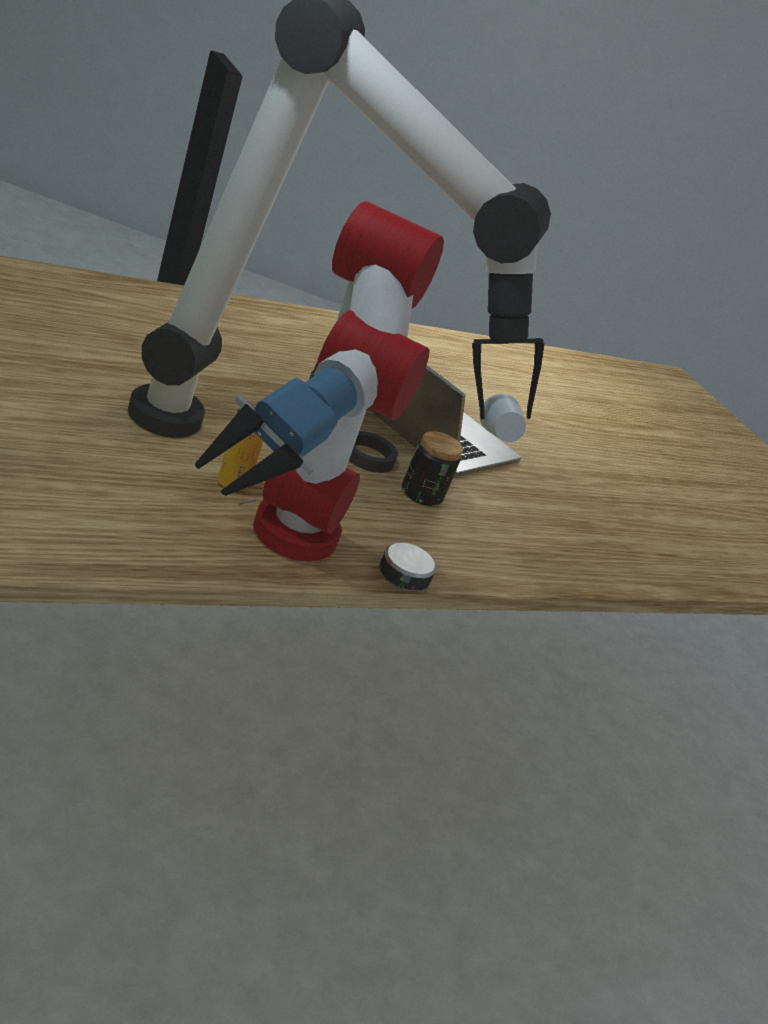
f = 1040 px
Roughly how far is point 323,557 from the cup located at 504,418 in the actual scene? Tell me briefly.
Best guess: 35 centimetres.
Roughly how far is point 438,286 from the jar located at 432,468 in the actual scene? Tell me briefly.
Best guess: 311 centimetres.
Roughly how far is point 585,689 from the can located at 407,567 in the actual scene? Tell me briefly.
Best guess: 157 centimetres.
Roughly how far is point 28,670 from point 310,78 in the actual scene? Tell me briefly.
Best guess: 151 centimetres.
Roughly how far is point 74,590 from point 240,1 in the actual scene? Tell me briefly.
Best guess: 361 centimetres.
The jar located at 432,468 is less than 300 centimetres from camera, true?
yes
